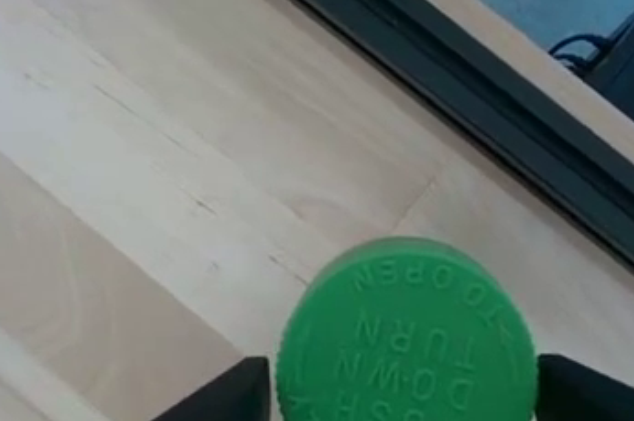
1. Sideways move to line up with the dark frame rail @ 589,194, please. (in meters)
Right by 0.058 m
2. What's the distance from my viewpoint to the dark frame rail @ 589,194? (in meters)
Roughly 0.171 m
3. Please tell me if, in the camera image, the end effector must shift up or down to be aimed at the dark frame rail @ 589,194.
Up
